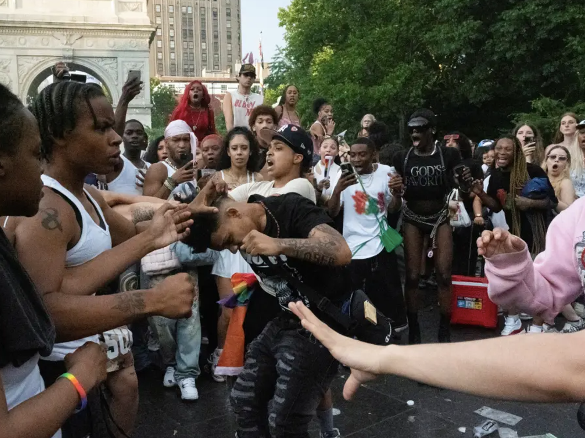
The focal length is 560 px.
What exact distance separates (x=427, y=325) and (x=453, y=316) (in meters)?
0.32

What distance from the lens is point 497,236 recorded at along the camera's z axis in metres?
2.11

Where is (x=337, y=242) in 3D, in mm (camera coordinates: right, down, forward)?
(226, 117, 2791)

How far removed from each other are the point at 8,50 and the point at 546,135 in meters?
31.8

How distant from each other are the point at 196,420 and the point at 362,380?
10.5 feet

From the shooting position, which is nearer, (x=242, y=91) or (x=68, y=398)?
(x=68, y=398)

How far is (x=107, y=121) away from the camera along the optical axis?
2464 millimetres

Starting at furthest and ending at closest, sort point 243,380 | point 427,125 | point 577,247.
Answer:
point 427,125 > point 243,380 > point 577,247

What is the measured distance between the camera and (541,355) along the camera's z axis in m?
1.12

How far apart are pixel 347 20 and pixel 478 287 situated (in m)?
24.6

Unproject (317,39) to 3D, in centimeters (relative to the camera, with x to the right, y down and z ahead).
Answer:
(138, -971, 3035)

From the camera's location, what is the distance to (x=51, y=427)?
5.13 feet

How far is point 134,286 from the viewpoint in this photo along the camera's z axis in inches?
200

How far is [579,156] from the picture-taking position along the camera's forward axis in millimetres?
7134

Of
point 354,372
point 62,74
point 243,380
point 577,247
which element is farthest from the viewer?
point 62,74

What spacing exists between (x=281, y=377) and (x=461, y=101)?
2224 centimetres

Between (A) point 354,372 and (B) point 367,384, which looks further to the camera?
(B) point 367,384

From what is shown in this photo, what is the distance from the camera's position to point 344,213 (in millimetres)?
5835

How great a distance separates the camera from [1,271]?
150 centimetres

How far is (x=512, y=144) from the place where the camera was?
21.6 feet

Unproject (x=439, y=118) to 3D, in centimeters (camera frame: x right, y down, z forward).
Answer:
(640, -437, 2434)

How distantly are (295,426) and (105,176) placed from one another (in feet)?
11.1

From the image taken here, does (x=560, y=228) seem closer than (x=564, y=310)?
Yes
